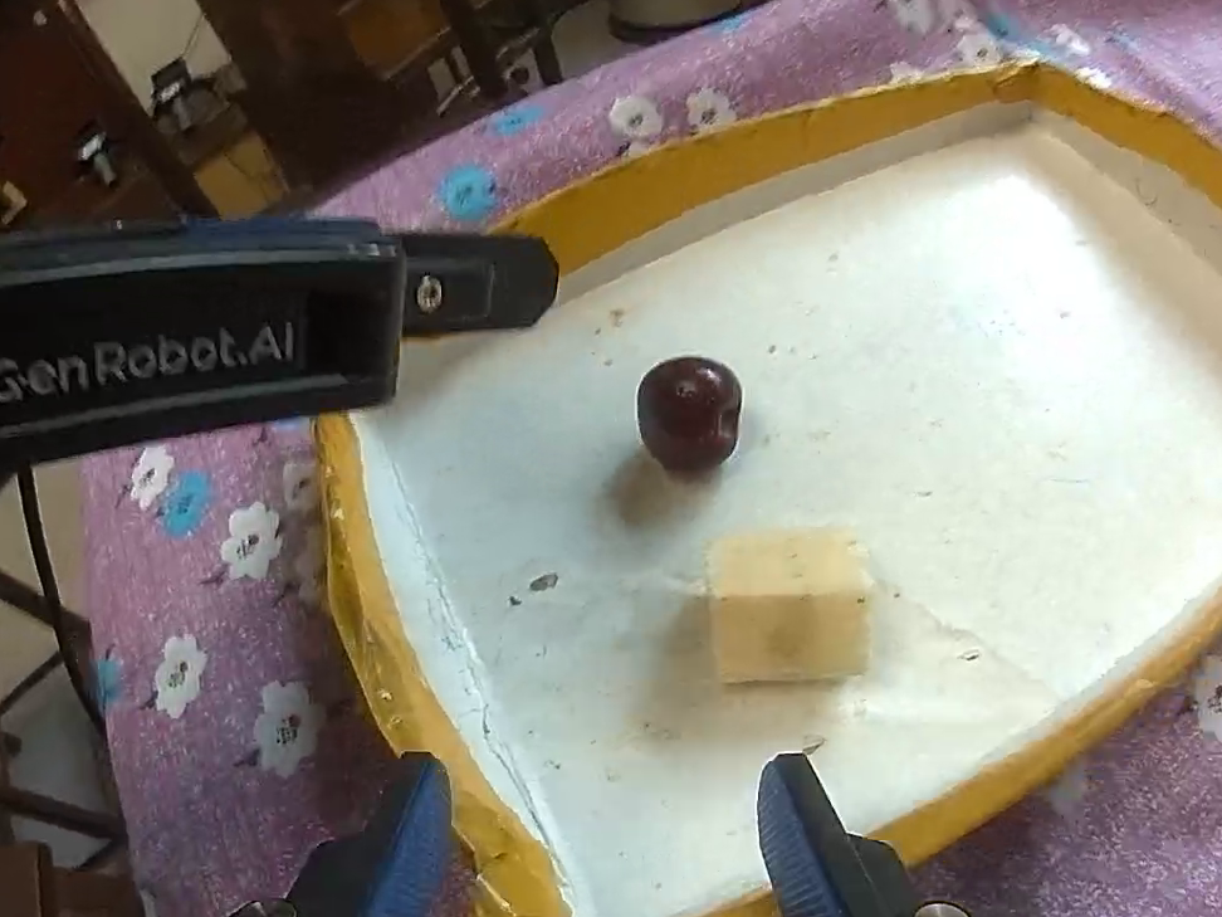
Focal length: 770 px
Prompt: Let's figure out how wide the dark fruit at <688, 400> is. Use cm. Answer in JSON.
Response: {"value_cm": 2.5}

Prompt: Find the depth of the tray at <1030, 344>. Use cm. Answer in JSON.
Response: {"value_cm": 19.5}

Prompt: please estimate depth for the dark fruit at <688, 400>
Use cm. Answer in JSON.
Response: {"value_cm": 18.4}

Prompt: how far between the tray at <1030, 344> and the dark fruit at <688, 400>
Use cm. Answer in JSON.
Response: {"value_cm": 10.9}

